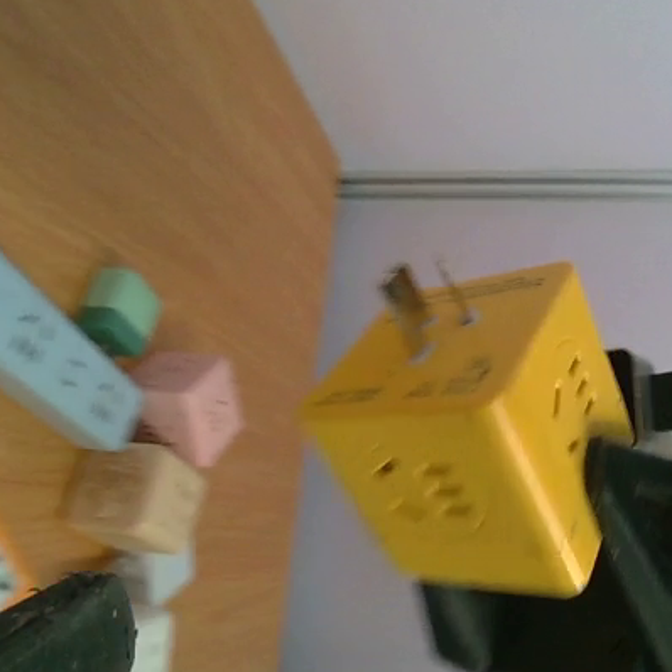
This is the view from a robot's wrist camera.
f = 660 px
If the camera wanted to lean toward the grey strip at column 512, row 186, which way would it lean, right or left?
right
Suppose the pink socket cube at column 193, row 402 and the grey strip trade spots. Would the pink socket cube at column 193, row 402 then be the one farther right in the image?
yes
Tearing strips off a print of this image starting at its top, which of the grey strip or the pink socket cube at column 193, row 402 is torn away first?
the grey strip
